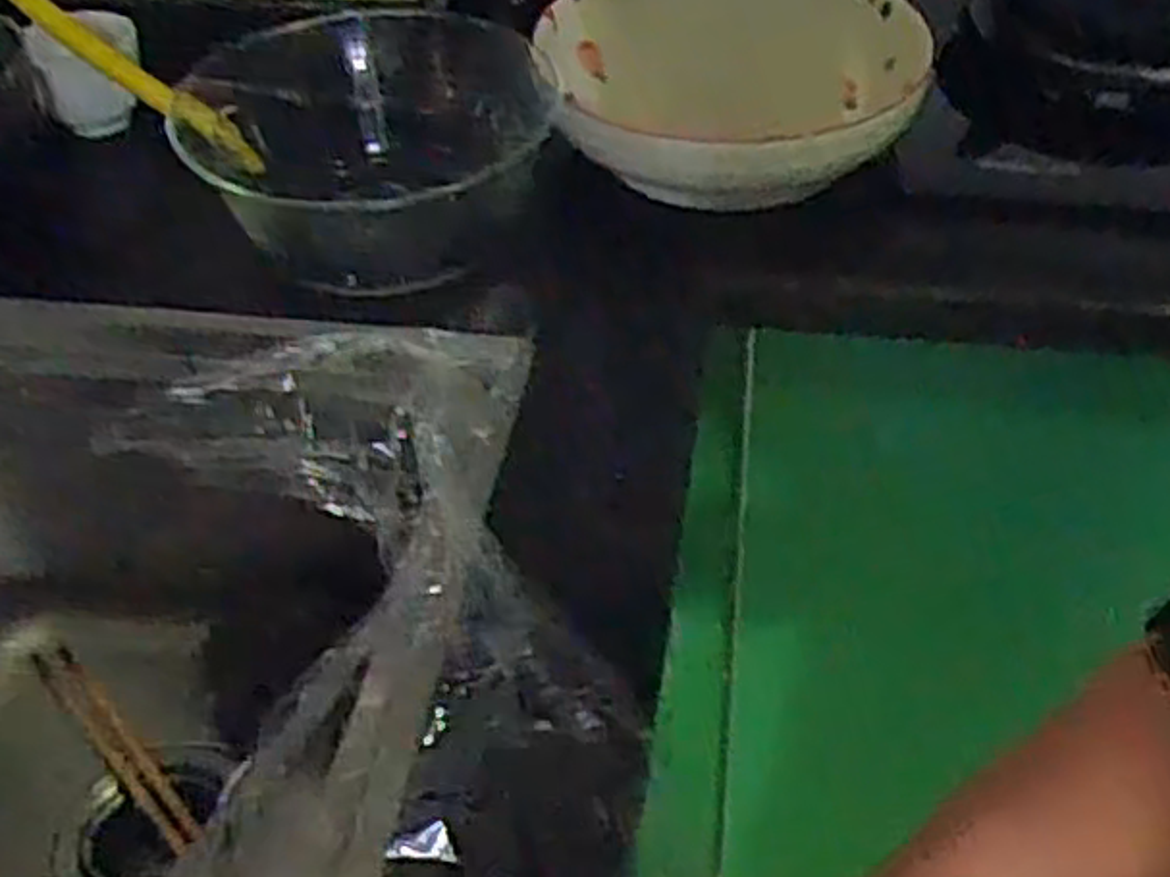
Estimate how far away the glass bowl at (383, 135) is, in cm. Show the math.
Edge pixels: (165, 132), (550, 132)
Actual size ≈ 21.6 cm
Apparent size = 550 - 165 = 385 px
Focal length ≈ 1280 px
Distance from the camera = focal length × actual size / apparent size = 1280 × 21.6 / 385 = 71.8 cm
